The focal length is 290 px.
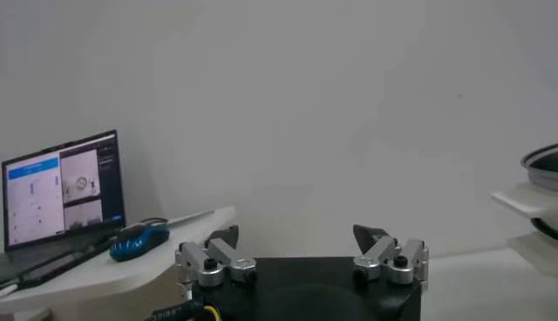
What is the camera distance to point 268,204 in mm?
704

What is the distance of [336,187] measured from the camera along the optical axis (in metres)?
0.658

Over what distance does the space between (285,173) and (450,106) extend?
0.378 metres

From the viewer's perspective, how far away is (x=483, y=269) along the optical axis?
0.526 metres

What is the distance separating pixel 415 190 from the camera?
24.32 inches

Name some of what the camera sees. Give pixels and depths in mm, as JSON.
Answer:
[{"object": "laptop", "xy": [60, 188], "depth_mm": 707}, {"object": "blue mouse", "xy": [139, 240], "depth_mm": 405}]

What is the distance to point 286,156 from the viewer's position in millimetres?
679

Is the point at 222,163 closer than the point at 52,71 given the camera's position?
Yes

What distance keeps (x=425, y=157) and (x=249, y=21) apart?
500 millimetres

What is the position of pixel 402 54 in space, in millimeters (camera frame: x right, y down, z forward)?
(252, -226, 594)

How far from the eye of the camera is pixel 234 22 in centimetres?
67.4

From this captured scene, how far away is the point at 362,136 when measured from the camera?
0.631 m

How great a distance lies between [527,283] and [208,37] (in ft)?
2.615

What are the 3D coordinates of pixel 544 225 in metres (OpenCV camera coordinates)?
(0.291, 0.069, 0.314)

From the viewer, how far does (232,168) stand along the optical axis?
717 mm

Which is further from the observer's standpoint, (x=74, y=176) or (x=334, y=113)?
(x=74, y=176)

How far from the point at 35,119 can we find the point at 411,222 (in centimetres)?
108.5

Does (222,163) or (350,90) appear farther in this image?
(222,163)
